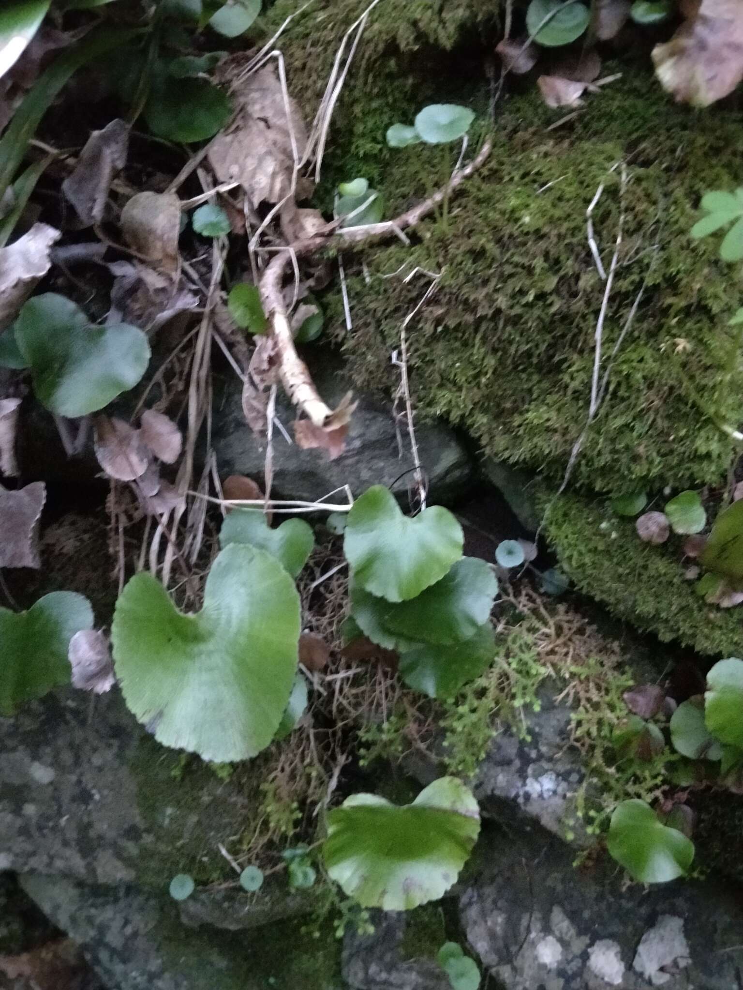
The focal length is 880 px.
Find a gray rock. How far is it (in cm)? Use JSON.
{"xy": [358, 455], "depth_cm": 33.1}
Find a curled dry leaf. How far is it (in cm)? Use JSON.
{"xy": [260, 138], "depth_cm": 33.0}
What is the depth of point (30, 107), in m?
0.295
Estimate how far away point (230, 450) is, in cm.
34.0
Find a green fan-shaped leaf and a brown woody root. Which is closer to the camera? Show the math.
Green fan-shaped leaf: pixel (211, 655), depth ≈ 27.3 cm
Brown woody root: pixel (308, 248), depth ≈ 32.4 cm
Compare the depths: 27.3 < 32.4
Closer to the camera: green fan-shaped leaf
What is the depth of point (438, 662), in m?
0.297
